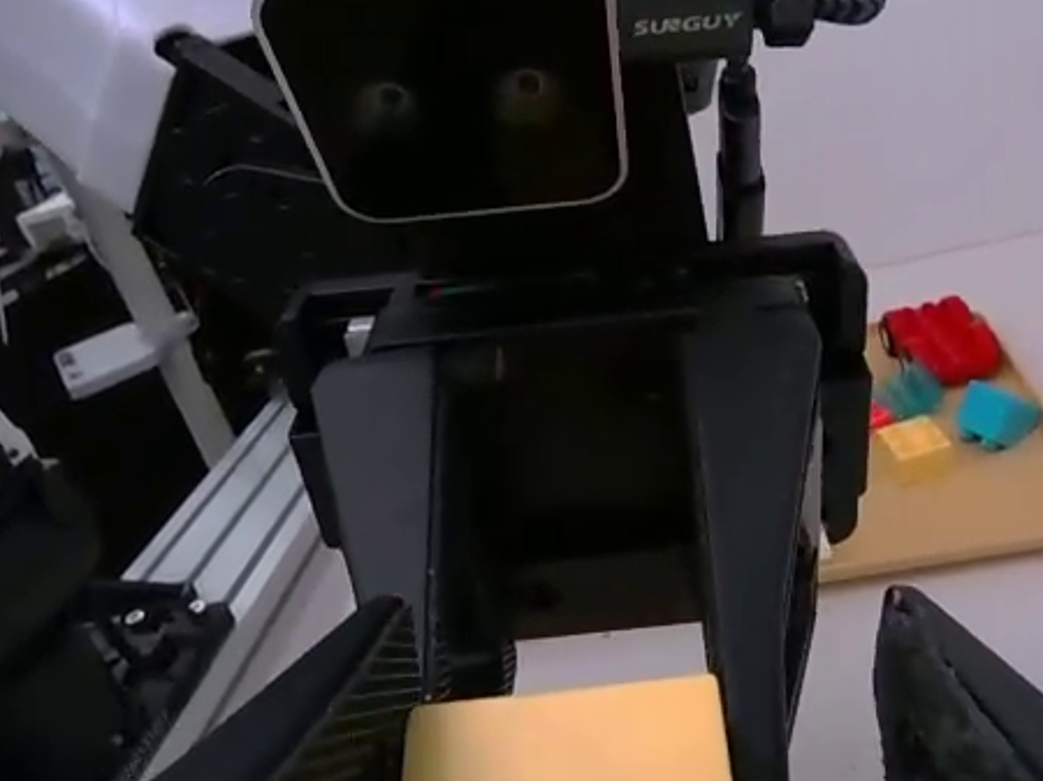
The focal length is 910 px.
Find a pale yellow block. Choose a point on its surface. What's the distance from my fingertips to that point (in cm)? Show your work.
Where the fingertips would meet: at (644, 640), depth ≈ 9.5 cm
Pale yellow block: at (601, 770), depth ≈ 8.6 cm
Forward = object depth - fingertip depth = 8.6 - 9.5 = -0.9 cm
Right of the fingertips ≈ -0.4 cm
Down from the fingertips ≈ 0.9 cm
Straight-line distance = √(forward² + right² + down²) = √((-0.9)² + (-0.4)² + 0.9²) = 1.3 cm
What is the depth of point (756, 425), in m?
0.12
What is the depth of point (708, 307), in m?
0.14
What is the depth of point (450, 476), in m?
0.13
